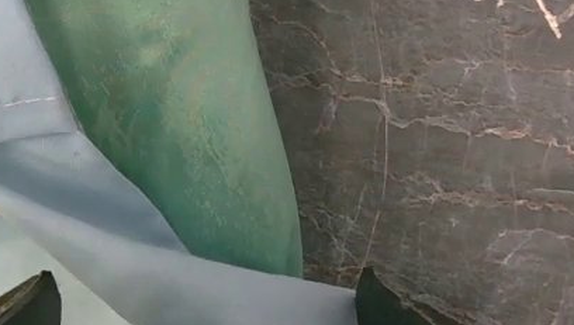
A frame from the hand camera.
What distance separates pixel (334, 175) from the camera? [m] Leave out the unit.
0.199

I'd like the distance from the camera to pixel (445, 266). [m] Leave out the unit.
0.198

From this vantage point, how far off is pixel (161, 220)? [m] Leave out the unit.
0.135

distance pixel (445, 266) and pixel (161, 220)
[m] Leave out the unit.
0.103

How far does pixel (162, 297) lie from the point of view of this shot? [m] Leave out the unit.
0.136

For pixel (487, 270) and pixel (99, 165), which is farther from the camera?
pixel (487, 270)

